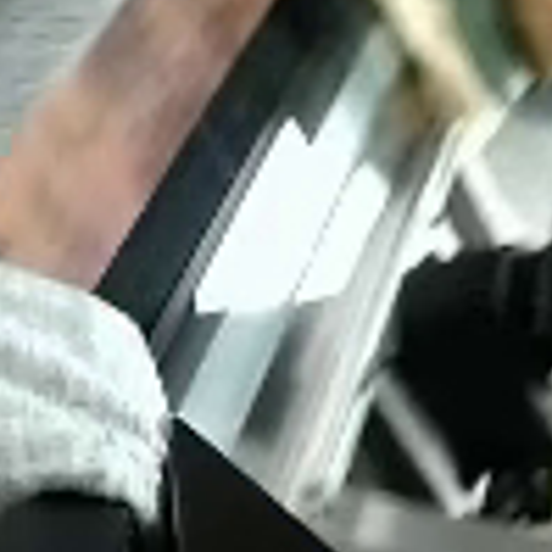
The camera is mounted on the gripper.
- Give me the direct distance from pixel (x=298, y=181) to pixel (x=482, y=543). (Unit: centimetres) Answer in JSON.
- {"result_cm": 25.3}
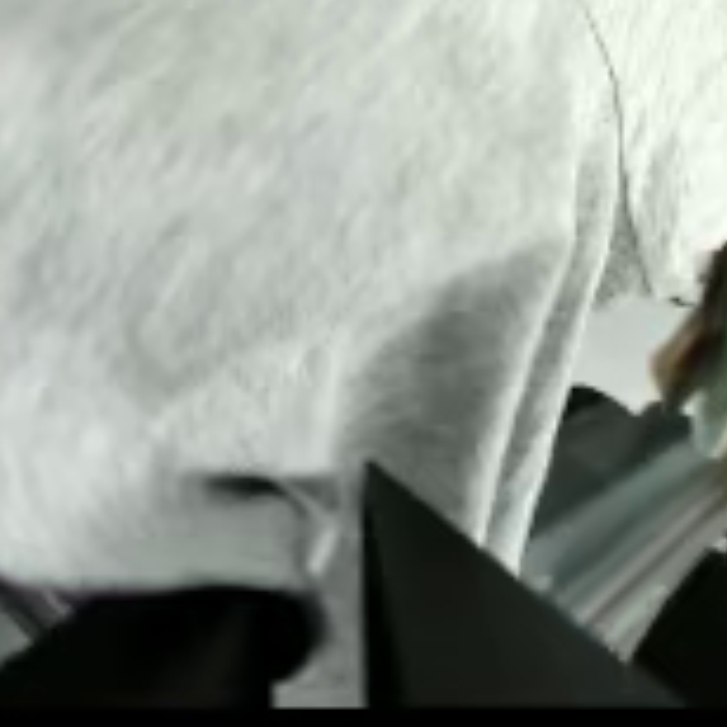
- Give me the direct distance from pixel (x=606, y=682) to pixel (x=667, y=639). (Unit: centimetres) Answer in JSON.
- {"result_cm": 53.6}
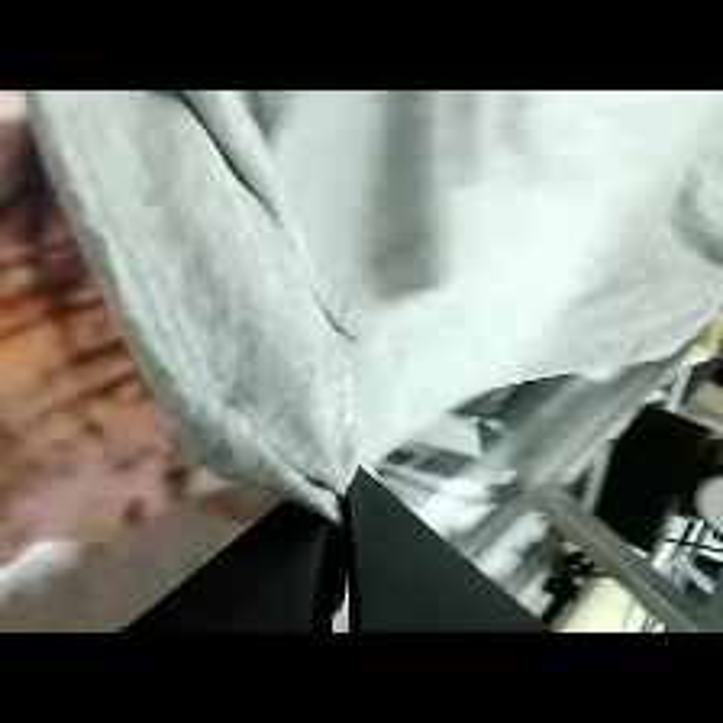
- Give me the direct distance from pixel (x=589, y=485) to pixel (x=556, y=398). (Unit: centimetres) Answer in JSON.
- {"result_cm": 16.8}
